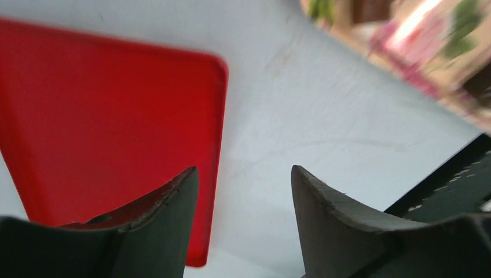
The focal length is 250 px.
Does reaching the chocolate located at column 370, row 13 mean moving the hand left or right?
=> Right.
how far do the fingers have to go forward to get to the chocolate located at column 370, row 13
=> 2.7 inches.
